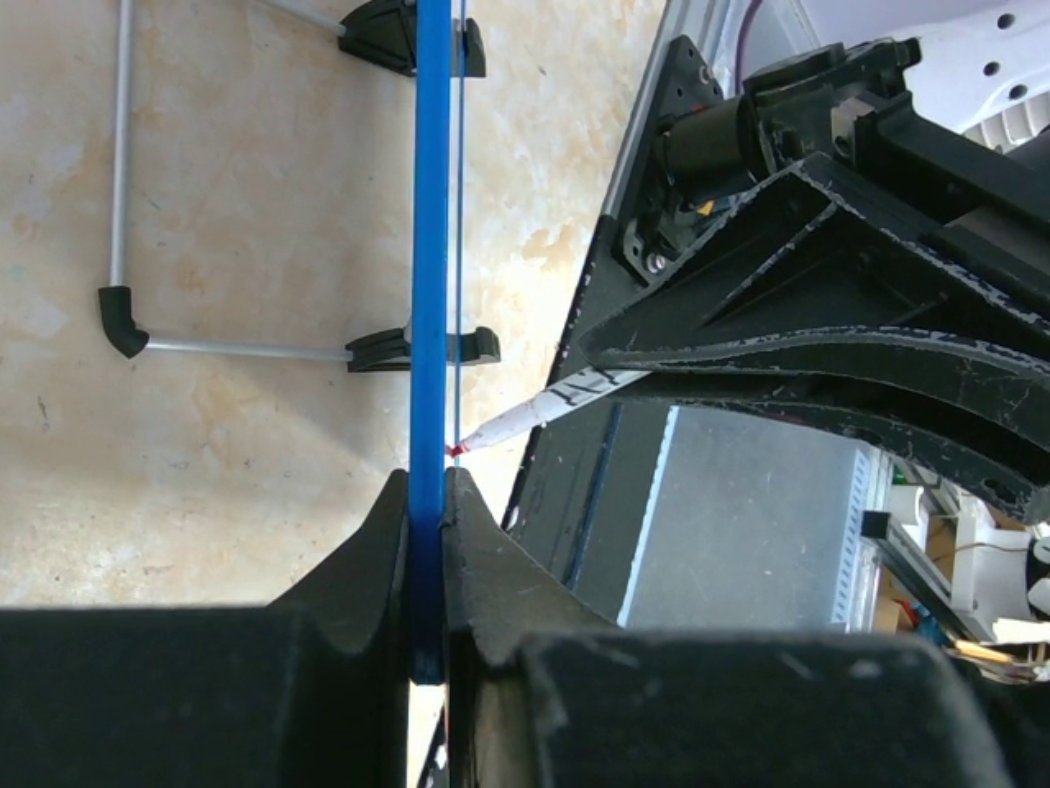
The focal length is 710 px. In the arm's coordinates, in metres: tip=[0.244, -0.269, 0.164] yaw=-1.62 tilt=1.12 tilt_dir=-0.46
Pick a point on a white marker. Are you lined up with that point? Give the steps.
White marker: at (589, 384)
Going straight down, the gripper lands at: (173, 475)
Offset right in the image ≈ 0.082 m
Offset up in the image ≈ 0.029 m
Image right, in the arm's axes = (cos(yaw), sin(yaw)) = (cos(-1.62), sin(-1.62)) = (-0.049, -0.999)
Image up, in the arm's axes = (-sin(yaw), cos(yaw)) = (0.999, -0.049)
Move = offset right * image right + offset up * image up = 0.082 * (-0.049, -0.999) + 0.029 * (0.999, -0.049) = (0.025, -0.083) m
New position = tip + move = (0.244, -0.269) + (0.025, -0.083) = (0.269, -0.352) m
Length of the move = sqrt(0.025^2 + (-0.083)^2) = 0.087 m
Lined up (within 0.02 m)? 0.087 >= 0.02, so no
